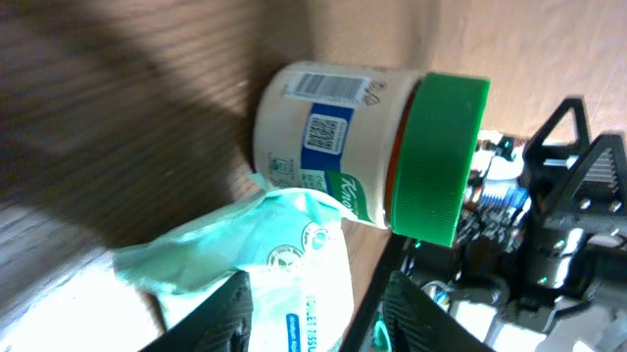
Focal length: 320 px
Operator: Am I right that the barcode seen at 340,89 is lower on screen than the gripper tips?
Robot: no
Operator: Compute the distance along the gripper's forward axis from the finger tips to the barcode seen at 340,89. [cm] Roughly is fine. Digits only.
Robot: 4
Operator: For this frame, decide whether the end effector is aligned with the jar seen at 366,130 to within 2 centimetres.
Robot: no
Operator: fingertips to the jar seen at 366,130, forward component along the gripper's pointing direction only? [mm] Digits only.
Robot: 31
